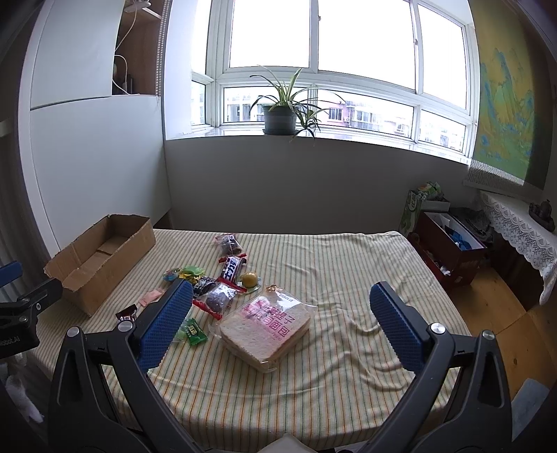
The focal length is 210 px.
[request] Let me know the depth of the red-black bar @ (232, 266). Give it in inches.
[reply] ~15 inches
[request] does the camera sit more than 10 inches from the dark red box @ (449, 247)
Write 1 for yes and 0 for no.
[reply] 1
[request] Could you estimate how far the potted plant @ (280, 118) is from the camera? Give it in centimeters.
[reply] ~77 centimeters
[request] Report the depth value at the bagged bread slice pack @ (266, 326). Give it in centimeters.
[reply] ~24 centimeters
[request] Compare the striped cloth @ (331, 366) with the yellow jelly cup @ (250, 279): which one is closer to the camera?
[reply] the striped cloth
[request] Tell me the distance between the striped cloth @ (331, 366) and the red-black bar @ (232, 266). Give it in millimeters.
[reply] ~235 millimeters
